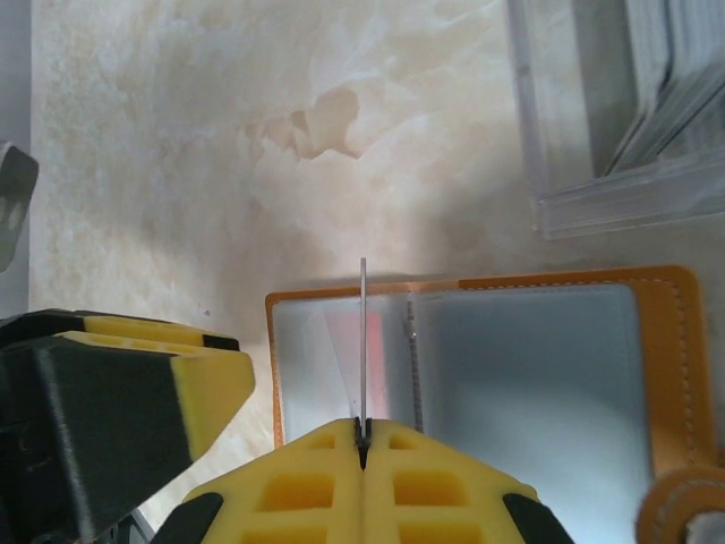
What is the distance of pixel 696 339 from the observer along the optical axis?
99 mm

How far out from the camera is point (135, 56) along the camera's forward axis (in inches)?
12.01

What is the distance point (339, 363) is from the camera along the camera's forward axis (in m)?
0.18

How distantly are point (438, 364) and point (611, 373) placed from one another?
0.167 feet

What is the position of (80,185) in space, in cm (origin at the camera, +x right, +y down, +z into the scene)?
(-25.3, -8.2, 39.7)

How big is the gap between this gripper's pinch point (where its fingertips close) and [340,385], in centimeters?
8.5

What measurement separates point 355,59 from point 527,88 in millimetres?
71

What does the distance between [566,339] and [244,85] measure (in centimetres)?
18.6

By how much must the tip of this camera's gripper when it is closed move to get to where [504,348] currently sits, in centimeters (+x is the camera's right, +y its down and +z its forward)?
(4.1, -1.4, 3.7)

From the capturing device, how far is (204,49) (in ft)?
0.79

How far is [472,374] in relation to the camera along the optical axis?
13.7cm

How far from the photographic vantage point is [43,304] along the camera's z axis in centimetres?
50.7

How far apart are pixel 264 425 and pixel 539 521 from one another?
0.586 ft

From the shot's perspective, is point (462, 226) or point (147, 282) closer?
point (462, 226)

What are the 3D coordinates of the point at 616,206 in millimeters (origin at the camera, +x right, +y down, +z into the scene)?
(63, -17, 109)

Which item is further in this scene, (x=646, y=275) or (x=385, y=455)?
(x=646, y=275)

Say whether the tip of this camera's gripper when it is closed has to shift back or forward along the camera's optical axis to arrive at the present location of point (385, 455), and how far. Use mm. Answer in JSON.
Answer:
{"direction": "back", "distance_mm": 19}

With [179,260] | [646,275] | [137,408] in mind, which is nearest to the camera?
[646,275]

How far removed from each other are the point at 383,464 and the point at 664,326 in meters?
0.08

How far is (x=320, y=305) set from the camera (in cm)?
18.4

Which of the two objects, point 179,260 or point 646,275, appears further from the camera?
point 179,260

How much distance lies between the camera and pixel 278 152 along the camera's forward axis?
200mm

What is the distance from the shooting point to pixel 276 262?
204mm

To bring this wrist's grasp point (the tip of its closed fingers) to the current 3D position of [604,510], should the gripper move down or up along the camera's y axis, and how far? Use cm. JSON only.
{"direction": "down", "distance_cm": 2.4}

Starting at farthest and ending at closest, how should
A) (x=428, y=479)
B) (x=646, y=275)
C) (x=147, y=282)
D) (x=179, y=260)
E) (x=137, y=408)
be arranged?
(x=147, y=282) > (x=179, y=260) > (x=137, y=408) > (x=646, y=275) > (x=428, y=479)

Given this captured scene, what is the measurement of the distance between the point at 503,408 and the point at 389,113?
105 millimetres

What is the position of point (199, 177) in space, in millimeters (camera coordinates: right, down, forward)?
(-91, -56, 249)
